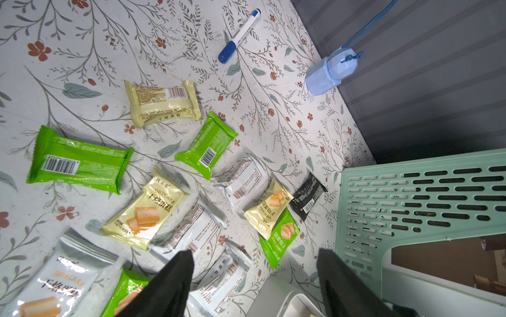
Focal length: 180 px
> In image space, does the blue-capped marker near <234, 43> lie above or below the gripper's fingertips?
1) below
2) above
2
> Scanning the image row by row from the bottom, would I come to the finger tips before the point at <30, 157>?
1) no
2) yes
2
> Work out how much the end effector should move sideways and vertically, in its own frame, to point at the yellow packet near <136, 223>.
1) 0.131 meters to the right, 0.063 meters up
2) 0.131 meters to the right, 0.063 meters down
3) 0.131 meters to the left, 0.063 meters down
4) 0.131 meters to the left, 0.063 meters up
3
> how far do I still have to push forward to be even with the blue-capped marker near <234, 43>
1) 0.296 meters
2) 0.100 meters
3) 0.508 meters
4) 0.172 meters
1
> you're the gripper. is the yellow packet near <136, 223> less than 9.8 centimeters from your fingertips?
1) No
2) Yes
1
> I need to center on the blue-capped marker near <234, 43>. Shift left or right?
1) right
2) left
2
